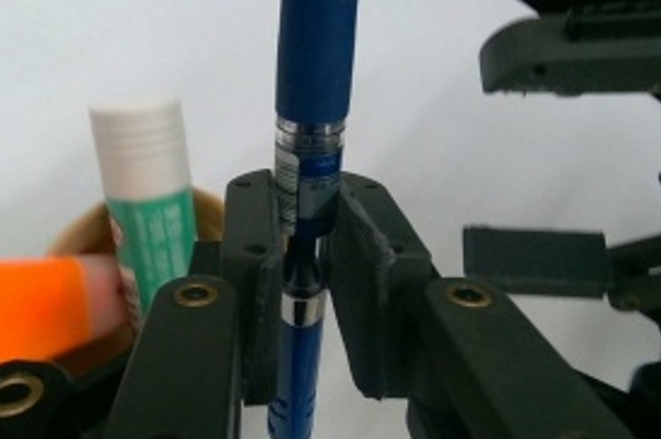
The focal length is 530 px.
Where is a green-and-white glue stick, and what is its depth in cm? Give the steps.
Position in the image: (148, 196)
Edges: (112, 218), (191, 205)
Span in pixels = √((191 − 112)² + (218 − 205)²) = 80 px
Real span ≈ 2.2 cm
Depth = focal length × real span ÷ span in pixels = 530 × 2.2 ÷ 80 = 14.6 cm
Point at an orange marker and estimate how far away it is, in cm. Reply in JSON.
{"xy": [13, 312], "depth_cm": 10.5}
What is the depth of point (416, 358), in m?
0.079
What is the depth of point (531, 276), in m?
0.168
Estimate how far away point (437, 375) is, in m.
0.073
